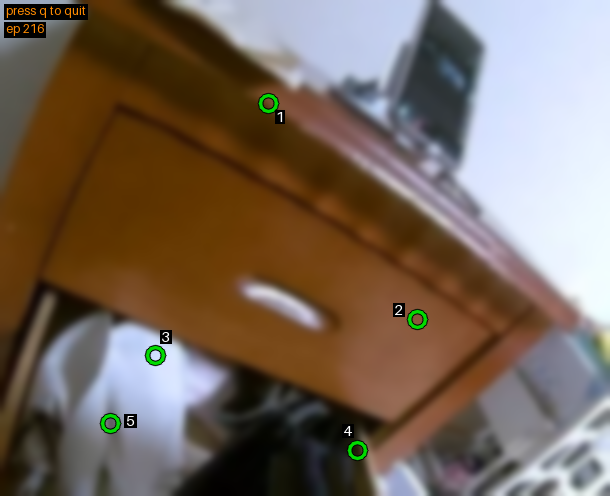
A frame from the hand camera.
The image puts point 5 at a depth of thirty centimetres.
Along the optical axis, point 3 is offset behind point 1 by eleven centimetres.
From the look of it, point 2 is forty-one centimetres from the camera.
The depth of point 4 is forty-eight centimetres.
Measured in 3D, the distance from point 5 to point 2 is twenty-six centimetres.
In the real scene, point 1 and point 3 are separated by twenty-three centimetres, point to point.
